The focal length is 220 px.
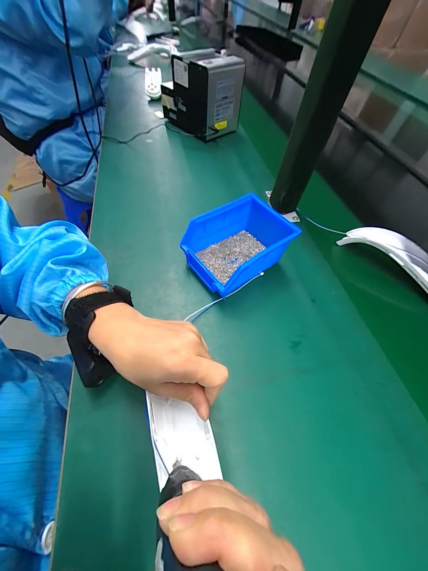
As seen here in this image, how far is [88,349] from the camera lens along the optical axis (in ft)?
0.742

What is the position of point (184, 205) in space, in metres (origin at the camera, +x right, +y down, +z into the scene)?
(-0.062, -0.166, 0.450)

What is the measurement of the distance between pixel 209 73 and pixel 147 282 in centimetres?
49.1

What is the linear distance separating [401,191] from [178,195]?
4.142ft

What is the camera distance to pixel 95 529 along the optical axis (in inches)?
7.35

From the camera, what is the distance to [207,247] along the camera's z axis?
35.9 centimetres

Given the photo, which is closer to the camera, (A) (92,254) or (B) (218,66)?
(A) (92,254)

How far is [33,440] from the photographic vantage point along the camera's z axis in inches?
7.61

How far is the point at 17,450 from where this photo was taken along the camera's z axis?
178 mm

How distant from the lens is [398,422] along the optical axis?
0.249 meters

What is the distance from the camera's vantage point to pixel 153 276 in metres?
0.340

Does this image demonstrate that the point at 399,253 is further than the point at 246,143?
No

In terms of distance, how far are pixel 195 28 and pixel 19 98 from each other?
142.4cm

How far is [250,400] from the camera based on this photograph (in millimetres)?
255

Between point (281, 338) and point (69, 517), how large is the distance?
10.86 inches

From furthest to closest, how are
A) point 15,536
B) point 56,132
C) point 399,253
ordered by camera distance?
1. point 56,132
2. point 399,253
3. point 15,536

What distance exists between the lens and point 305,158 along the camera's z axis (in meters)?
0.371

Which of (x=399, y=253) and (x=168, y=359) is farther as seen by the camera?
(x=399, y=253)

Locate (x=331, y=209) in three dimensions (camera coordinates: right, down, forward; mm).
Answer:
(340, -222, 634)

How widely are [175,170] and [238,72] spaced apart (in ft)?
0.941

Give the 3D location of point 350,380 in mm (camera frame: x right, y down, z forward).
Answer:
(170, 118, 271)

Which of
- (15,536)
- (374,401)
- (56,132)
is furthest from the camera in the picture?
(56,132)

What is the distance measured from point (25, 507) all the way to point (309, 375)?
295 mm
